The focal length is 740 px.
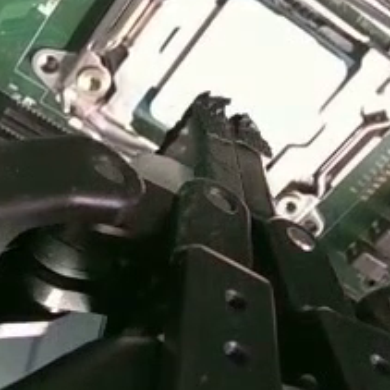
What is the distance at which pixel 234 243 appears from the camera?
0.11 metres

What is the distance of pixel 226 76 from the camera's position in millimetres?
197

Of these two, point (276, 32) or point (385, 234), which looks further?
point (385, 234)

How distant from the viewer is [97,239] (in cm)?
10.8

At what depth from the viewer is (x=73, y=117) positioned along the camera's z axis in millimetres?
210

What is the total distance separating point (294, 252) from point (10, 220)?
0.05 meters

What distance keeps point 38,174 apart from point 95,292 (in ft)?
0.07

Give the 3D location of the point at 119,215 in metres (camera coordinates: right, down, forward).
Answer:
(-0.011, 0.003, 0.107)

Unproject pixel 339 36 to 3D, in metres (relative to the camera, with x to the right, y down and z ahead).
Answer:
(0.038, -0.042, 0.195)

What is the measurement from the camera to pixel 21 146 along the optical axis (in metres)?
0.10

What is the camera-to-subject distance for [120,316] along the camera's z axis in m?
0.11

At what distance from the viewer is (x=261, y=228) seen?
0.12 meters

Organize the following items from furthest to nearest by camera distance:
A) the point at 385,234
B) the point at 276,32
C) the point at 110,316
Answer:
the point at 385,234 → the point at 276,32 → the point at 110,316

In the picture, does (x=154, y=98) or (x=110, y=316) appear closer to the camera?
(x=110, y=316)

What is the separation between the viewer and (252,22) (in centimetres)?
18.8

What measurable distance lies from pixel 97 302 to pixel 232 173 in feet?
0.13

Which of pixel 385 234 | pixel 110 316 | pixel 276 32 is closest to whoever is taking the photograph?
pixel 110 316

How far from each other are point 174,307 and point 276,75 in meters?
0.12

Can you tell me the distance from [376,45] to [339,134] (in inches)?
1.06

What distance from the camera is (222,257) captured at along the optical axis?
101 millimetres

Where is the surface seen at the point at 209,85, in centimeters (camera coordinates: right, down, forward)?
(0.4, -2.9, 19.8)
